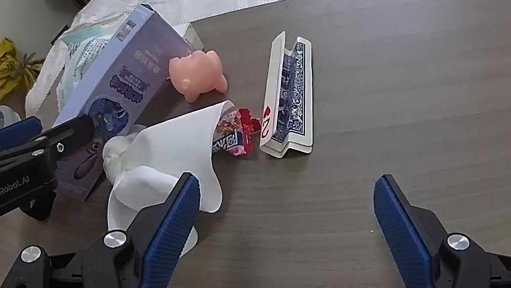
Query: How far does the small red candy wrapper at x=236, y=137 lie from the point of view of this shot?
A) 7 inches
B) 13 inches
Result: A) 7 inches
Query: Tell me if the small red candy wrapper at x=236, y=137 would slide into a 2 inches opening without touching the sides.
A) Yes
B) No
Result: A) Yes
